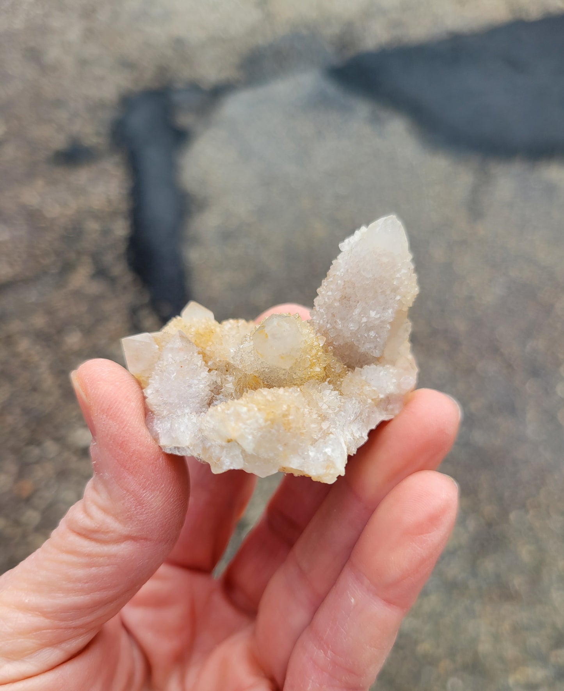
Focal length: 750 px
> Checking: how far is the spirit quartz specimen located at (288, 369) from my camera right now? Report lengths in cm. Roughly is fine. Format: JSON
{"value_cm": 15}
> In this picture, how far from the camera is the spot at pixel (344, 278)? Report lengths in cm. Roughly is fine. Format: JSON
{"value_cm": 15}
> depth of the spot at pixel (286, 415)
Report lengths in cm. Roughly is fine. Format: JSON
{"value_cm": 14}
